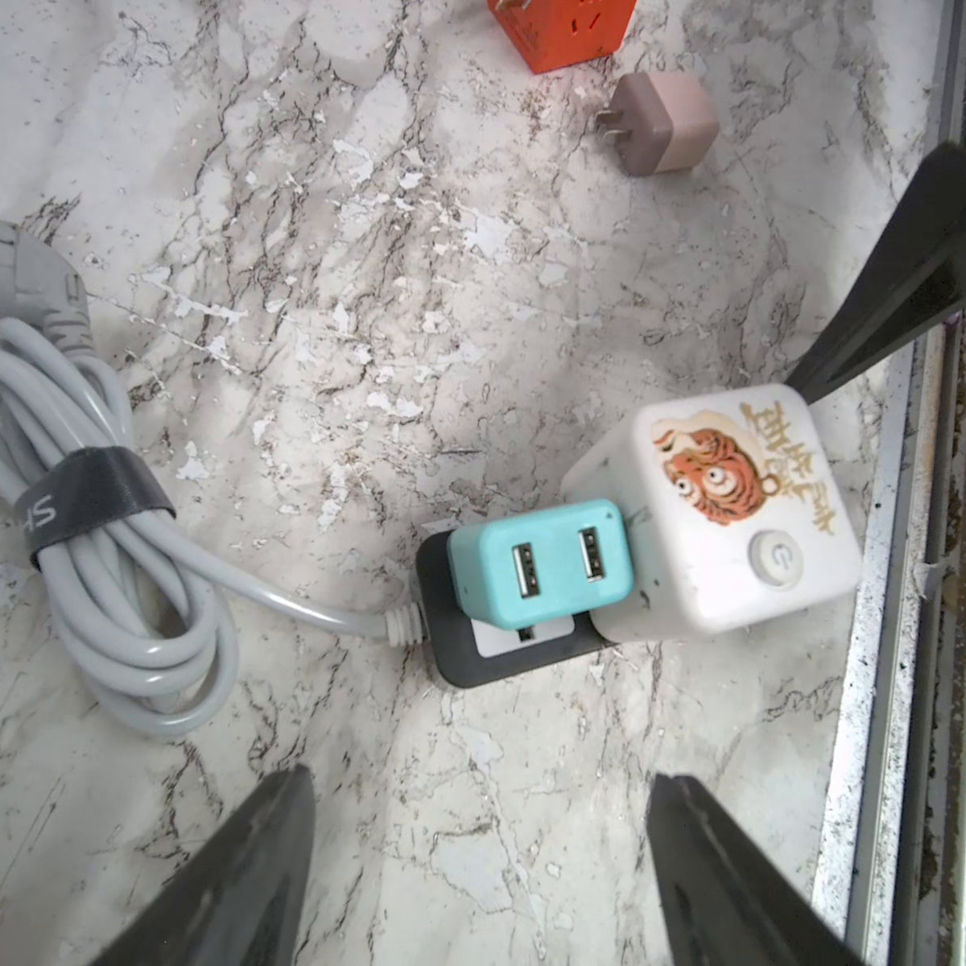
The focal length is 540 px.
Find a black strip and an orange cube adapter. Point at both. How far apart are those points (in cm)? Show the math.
Black strip: at (98, 488), depth ~ 16.0 cm
Orange cube adapter: at (560, 31), depth ~ 28.7 cm
Difference in the image plane ~ 27.5 cm
Depth difference = 28.7 - 16.0 = 12.7 cm
Distance = sqrt(difference in the image plane**2 + depth difference**2) = sqrt(27.5**2 + 12.7**2) = 30.3 cm
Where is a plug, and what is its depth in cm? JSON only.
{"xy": [544, 565], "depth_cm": 13.4}
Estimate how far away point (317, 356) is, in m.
0.230
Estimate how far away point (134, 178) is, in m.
0.241
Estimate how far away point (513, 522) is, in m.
0.135
